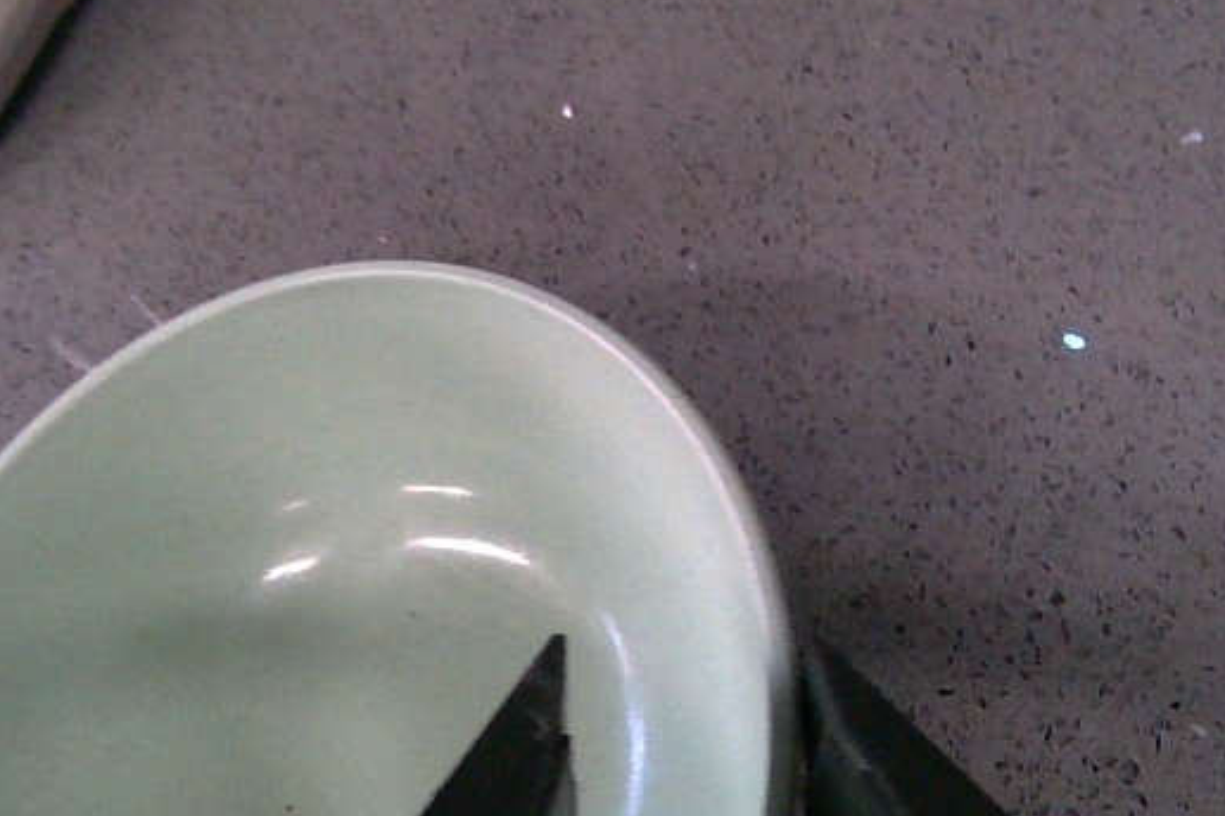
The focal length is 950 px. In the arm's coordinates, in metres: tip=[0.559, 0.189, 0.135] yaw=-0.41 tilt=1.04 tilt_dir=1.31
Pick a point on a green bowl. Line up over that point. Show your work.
Green bowl: at (305, 677)
Where the gripper would land: (733, 779)
Gap right in the picture: about -0.072 m
Gap up in the picture: about 0.016 m
Picture right, in the arm's axes = (cos(yaw), sin(yaw)) = (cos(-0.41), sin(-0.41)) = (0.917, -0.399)
Picture up, in the arm's axes = (-sin(yaw), cos(yaw)) = (0.399, 0.917)
Move = gap right * picture right + gap up * picture up = -0.072 * (0.917, -0.399) + 0.016 * (0.399, 0.917) = (-0.060, 0.043) m
Goal = tip + move = (0.559, 0.189) + (-0.060, 0.043) = (0.499, 0.232) m
Length of the move = sqrt((-0.060)^2 + 0.043^2) = 0.074 m
Lined up before the move (within 0.02 m)? 0.074 >= 0.02, so no
